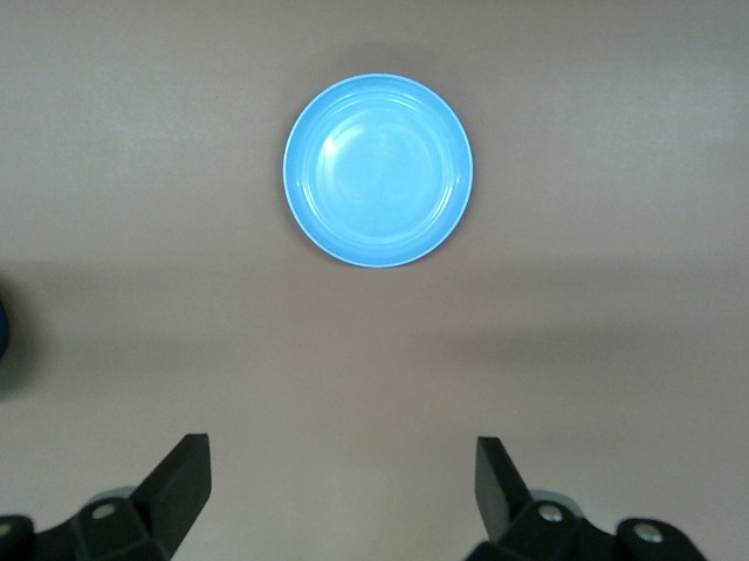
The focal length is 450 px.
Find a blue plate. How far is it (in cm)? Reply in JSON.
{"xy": [378, 163], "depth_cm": 48.7}
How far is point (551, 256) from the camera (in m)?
0.51
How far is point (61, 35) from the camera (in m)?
0.47
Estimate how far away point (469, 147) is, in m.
0.49
